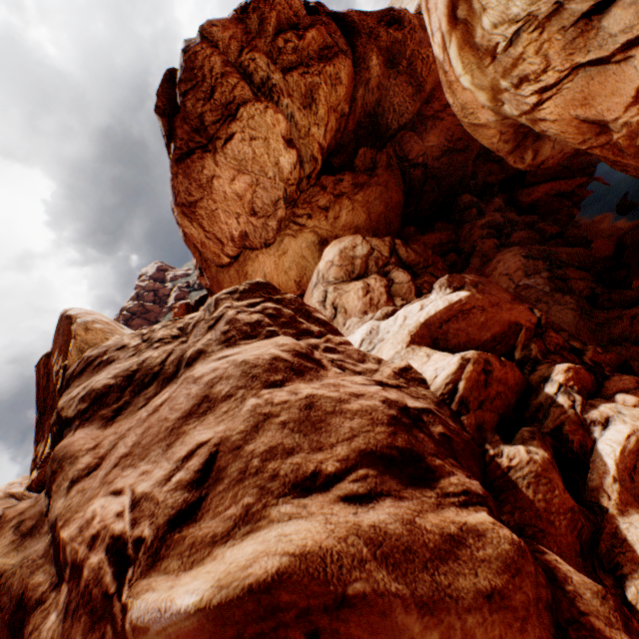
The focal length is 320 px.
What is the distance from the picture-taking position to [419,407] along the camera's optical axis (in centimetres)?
911

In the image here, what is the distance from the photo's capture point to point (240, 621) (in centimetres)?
444

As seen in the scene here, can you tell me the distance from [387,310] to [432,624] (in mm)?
14019

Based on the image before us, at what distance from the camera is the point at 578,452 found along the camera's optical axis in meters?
9.17

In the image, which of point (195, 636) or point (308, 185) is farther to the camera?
point (308, 185)

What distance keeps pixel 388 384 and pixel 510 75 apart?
13132 millimetres

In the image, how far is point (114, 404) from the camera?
11023mm

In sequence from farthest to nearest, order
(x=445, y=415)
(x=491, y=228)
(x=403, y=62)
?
(x=491, y=228)
(x=403, y=62)
(x=445, y=415)

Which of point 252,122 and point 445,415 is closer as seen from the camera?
point 445,415

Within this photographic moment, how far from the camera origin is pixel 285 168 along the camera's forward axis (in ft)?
86.0

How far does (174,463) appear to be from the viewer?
7.14 metres

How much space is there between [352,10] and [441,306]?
28.8 metres

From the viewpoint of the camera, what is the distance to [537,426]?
10.6 m

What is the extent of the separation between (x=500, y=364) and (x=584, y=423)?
9.11 ft

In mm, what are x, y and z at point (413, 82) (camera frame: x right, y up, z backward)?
(8269, 20781, -28000)

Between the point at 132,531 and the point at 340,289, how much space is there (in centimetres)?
2038

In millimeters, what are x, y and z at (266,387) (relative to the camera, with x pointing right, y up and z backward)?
(-1415, -1811, -8461)

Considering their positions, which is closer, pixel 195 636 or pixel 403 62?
pixel 195 636

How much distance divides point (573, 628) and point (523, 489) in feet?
11.8

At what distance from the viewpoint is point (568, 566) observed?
6.08 meters

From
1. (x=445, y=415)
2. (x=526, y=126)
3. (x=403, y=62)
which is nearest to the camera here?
(x=445, y=415)

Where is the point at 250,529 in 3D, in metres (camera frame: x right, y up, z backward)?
(-1.22, -3.71, -5.63)

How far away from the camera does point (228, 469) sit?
6.61 m
